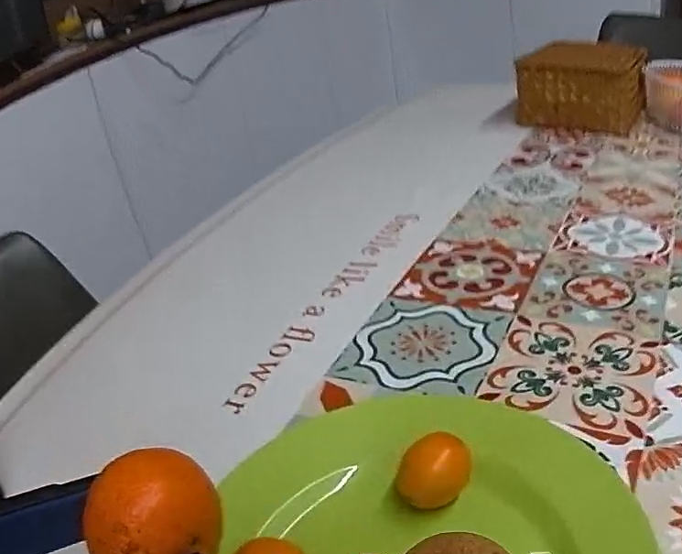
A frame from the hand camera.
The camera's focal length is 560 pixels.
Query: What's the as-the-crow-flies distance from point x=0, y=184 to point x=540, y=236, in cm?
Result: about 88.8 cm
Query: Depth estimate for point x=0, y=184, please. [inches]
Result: about 34.2 in
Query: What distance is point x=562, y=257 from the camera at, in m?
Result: about 0.424 m
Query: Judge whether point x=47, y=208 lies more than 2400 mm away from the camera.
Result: no
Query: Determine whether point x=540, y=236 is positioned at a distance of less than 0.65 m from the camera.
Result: yes
